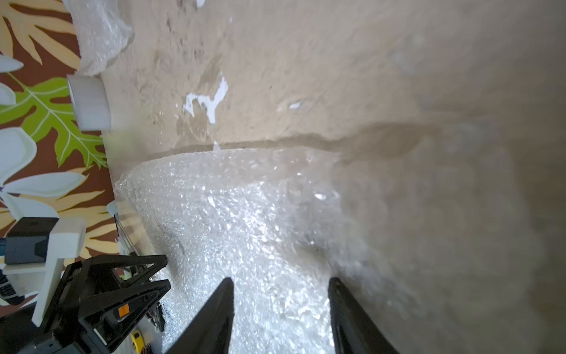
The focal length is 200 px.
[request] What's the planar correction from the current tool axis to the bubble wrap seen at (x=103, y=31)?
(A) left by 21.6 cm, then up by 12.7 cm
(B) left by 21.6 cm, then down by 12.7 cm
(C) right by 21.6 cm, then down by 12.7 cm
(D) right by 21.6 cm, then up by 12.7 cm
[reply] (A)
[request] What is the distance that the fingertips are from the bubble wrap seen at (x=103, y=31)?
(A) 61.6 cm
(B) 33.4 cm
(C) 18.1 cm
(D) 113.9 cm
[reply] (B)
